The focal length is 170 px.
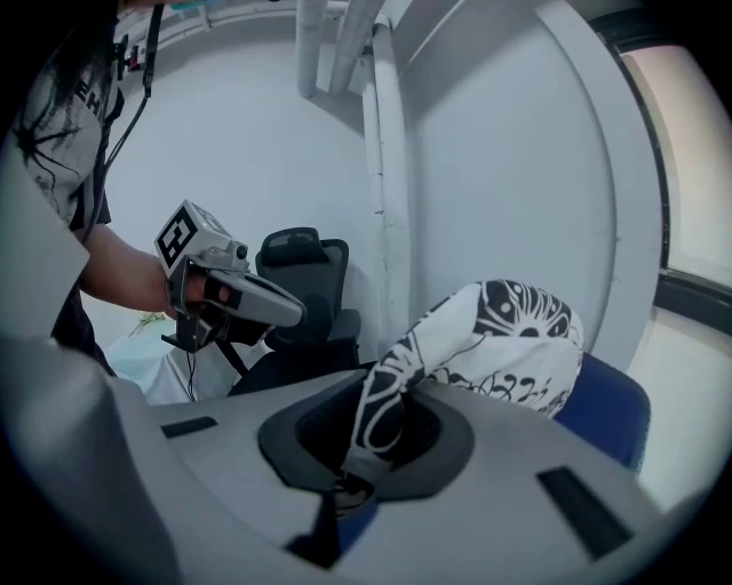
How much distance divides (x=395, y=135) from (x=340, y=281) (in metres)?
0.660

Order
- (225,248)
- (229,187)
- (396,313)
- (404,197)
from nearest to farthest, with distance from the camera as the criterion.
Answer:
(225,248), (404,197), (396,313), (229,187)

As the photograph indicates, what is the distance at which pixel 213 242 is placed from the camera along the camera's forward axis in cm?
16.2

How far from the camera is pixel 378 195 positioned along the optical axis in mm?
640

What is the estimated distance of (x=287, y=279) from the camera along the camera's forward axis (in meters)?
0.853

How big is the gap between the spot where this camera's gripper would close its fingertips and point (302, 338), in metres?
0.870

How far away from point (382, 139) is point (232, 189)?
88.1 centimetres

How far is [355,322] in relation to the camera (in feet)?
1.717

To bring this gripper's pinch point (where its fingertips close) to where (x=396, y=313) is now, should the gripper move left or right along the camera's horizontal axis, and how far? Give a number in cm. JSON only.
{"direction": "right", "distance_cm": 11.2}

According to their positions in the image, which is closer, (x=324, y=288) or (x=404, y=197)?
(x=404, y=197)

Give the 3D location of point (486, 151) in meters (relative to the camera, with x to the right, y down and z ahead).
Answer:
(0.345, -0.406, 0.369)

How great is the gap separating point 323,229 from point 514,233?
3.087 ft

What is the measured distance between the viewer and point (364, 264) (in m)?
1.135

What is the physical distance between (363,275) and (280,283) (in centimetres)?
52.5

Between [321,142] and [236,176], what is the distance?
0.551 meters

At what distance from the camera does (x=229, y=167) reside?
717mm

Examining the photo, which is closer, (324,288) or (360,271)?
(324,288)

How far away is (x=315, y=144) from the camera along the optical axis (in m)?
0.841

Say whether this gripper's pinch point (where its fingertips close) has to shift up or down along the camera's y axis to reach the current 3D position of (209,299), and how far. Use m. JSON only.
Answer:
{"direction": "up", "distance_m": 0.041}

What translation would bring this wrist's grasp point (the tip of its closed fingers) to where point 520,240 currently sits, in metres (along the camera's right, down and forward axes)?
(0.394, -0.177, 0.243)

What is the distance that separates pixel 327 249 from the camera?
0.858 metres

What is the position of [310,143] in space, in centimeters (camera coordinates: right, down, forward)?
(-35.5, -88.1, 83.1)

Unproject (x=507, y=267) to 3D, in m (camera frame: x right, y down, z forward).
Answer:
(0.381, -0.058, 0.403)

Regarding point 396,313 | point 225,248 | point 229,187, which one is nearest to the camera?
point 225,248

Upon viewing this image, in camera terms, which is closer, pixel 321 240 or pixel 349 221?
pixel 321 240

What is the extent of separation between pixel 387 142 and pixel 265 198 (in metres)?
0.750

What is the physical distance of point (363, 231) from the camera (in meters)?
1.078
